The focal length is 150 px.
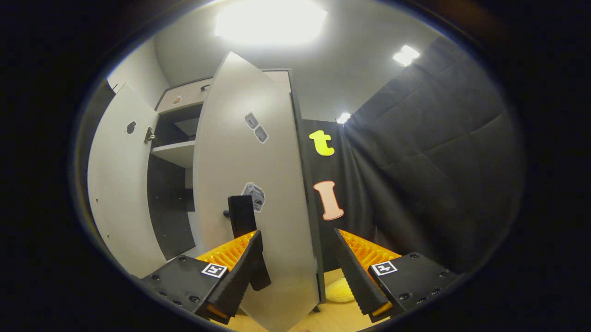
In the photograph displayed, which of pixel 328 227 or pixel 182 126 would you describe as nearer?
pixel 182 126

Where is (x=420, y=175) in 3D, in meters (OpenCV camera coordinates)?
(0.684, 0.036, 0.592)

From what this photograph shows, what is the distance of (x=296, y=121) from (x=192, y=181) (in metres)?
0.605

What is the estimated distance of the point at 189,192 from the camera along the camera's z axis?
0.589 metres

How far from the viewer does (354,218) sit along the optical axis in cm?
94.8

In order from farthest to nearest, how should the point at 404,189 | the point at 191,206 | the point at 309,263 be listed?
the point at 404,189 → the point at 191,206 → the point at 309,263

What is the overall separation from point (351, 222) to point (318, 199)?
32.3 cm

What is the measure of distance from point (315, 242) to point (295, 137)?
0.302m

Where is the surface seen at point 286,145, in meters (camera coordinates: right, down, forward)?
(-0.019, -0.065, 0.336)

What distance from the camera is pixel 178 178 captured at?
1.806 ft

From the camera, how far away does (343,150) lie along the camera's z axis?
113.3 centimetres

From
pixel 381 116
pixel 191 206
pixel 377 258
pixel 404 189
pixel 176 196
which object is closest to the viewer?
pixel 377 258

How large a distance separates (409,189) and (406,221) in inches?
9.31

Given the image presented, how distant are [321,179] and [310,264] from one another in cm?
73.3

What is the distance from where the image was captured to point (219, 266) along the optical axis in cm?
6.7

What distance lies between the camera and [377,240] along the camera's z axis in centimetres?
87.3

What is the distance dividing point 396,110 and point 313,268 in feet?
3.241

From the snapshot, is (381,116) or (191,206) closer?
(191,206)

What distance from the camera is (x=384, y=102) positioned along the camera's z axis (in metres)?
0.759

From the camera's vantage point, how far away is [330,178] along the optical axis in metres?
1.012

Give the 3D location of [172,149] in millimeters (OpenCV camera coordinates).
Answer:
(-436, -81, 392)

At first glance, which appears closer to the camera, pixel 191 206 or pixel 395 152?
pixel 191 206

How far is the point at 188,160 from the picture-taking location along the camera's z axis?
52.4cm
